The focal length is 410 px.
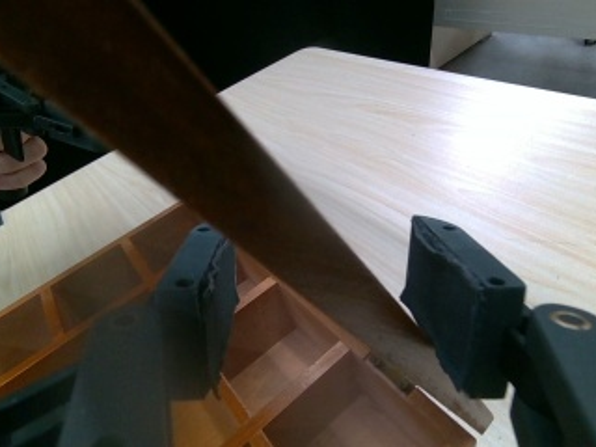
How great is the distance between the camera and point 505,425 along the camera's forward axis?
0.207 meters

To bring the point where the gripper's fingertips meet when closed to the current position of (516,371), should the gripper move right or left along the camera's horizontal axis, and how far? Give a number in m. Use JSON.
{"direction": "right", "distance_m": 0.032}

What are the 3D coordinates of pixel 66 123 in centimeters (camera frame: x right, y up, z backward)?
(-13.2, 5.7, -22.5)

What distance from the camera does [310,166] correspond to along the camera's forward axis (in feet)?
1.366

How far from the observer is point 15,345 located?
0.908ft

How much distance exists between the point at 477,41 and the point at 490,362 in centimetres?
265.4

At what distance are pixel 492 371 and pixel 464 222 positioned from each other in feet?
0.838

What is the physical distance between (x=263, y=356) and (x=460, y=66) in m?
2.320

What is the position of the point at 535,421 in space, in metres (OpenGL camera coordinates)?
(0.037, -0.031, -0.064)

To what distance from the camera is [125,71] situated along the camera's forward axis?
45mm

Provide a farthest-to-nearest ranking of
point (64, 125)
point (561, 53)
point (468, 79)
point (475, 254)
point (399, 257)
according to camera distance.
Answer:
point (561, 53) > point (468, 79) > point (399, 257) > point (64, 125) > point (475, 254)

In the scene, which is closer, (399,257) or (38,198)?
(399,257)

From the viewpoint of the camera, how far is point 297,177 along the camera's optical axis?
406mm

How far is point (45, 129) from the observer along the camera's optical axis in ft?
0.749

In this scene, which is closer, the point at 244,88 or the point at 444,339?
the point at 444,339

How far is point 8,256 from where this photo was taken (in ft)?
1.389

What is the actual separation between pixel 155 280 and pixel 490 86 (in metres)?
0.405

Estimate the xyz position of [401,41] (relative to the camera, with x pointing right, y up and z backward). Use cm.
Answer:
(29.7, 52.3, -116.9)

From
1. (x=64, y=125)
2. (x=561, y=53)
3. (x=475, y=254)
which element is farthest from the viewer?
(x=561, y=53)

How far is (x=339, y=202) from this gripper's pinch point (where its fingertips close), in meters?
0.255

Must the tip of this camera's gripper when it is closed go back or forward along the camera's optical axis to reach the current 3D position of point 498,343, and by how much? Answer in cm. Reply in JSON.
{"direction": "back", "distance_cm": 3.7}

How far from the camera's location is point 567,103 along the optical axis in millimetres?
396

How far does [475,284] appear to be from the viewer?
75mm

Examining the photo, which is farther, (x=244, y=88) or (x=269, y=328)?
(x=244, y=88)

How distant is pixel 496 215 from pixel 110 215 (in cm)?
37.7

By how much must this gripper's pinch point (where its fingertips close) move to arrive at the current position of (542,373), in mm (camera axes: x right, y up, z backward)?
(30, -16, 53)

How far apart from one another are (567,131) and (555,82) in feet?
6.101
